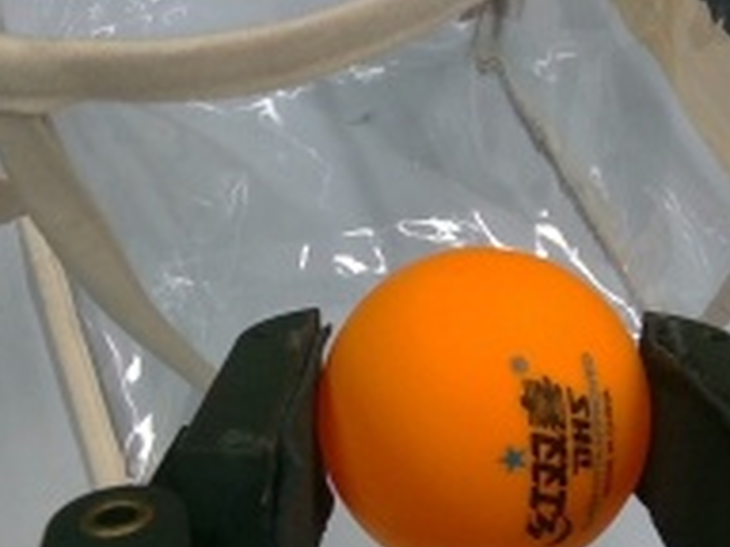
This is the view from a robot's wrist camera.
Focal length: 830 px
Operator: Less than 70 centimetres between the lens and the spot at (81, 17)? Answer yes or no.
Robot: yes
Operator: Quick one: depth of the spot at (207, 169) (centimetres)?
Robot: The camera is separated from the spot at (207, 169) by 37.5 centimetres.
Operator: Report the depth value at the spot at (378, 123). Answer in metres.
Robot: The distance between the lens and the spot at (378, 123) is 0.410 metres.
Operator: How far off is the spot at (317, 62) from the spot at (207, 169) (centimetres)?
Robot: As the crow flies, the spot at (207, 169) to the spot at (317, 62) is 24.8 centimetres.
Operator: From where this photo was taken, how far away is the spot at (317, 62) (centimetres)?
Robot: From where the picture was taken, the spot at (317, 62) is about 13.6 centimetres away.
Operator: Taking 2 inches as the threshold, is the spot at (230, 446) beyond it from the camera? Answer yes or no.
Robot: yes
